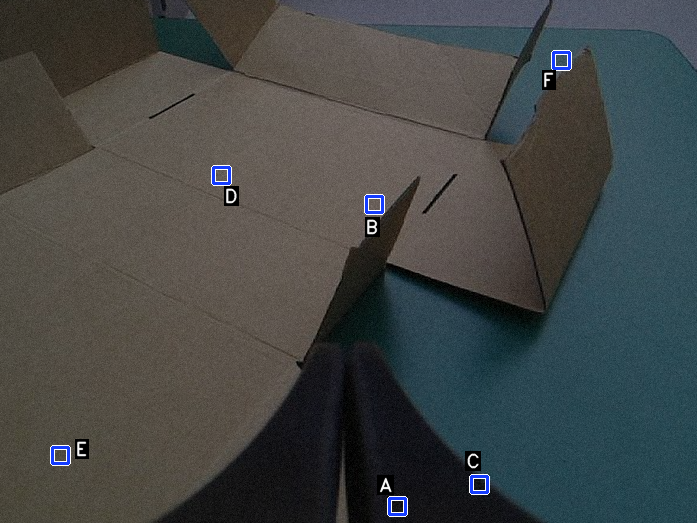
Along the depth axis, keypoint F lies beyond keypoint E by 35 centimeters.
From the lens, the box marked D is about 46 centimeters away.
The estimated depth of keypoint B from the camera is 43 centimeters.
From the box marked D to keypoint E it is 24 centimeters.
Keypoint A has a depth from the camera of 7 centimeters.
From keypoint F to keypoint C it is 64 centimeters.
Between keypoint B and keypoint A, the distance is 37 centimeters.
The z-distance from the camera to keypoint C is 7 centimeters.
